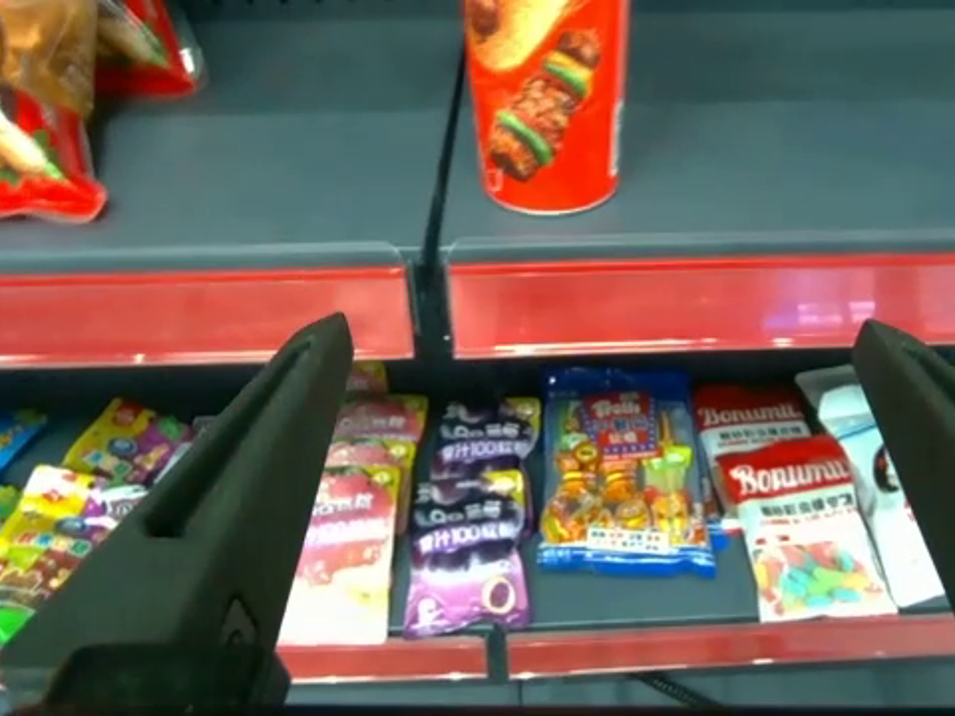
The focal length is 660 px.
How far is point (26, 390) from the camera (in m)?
0.756
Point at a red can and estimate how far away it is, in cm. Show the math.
Location: (544, 100)
Opposite edges: (474, 107), (621, 107)
Size in the image = 621 - 474 = 147 px
True size: about 6.1 cm
Distance from the camera = focal length * true size / size in the image = 660 * 6.1 / 147 = 27.4 cm
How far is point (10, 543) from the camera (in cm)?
63.6
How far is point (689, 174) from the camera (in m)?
0.317
